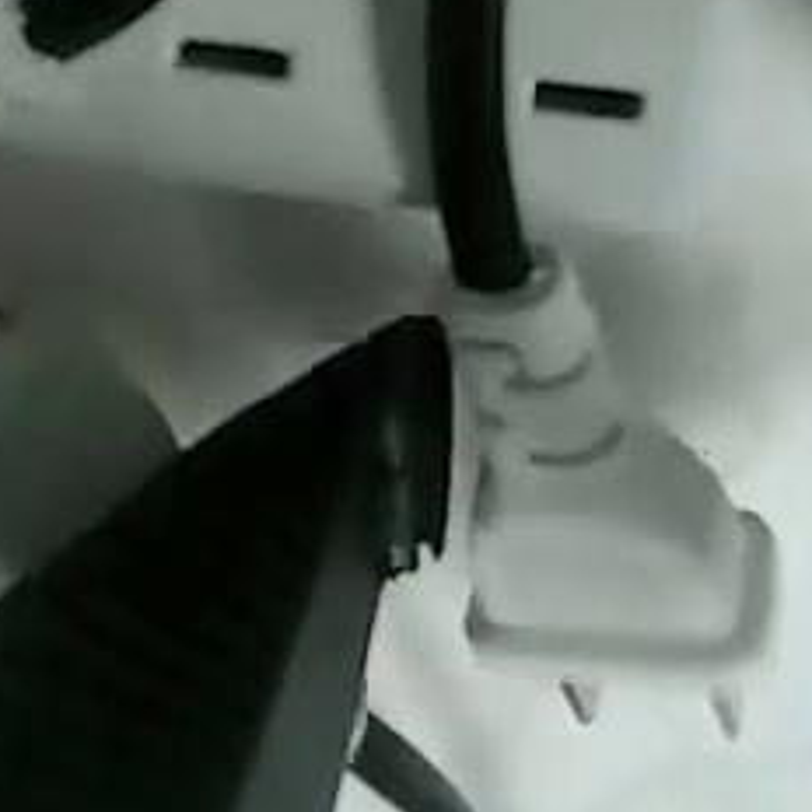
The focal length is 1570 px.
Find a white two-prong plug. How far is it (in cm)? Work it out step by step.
Location: (624, 568)
Edge pixels: (474, 506), (722, 487)
Size in pixels = sqrt((722 - 474)**2 + (506 - 487)**2) = 249 px
Physical size ~ 1.9 cm
Distance from the camera = focal length * physical size / size in pixels = 1570 * 1.9 / 249 = 12.0 cm
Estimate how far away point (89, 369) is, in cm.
11.8
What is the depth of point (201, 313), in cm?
12.6
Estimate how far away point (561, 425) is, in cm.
11.3
